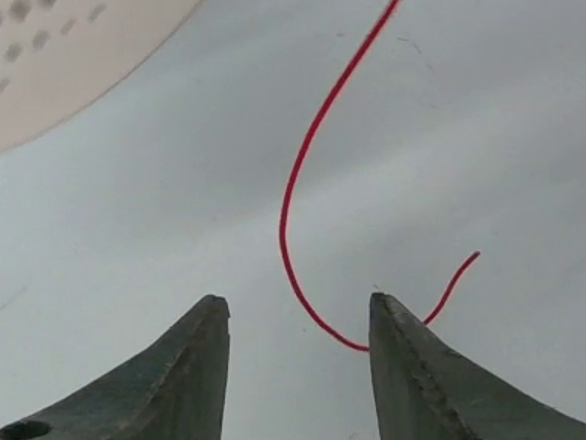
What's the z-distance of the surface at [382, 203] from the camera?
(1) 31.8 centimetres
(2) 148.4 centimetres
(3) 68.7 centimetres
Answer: 1
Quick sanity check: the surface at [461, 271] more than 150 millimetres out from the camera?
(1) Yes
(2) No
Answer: 1
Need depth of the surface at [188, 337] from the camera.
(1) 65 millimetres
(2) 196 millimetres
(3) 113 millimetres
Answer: 3
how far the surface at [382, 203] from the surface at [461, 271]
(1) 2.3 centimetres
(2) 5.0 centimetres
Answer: 2
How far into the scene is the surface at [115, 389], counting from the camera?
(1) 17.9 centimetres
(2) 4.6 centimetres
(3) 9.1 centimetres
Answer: 3
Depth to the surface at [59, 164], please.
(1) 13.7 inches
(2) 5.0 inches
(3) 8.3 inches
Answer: 1
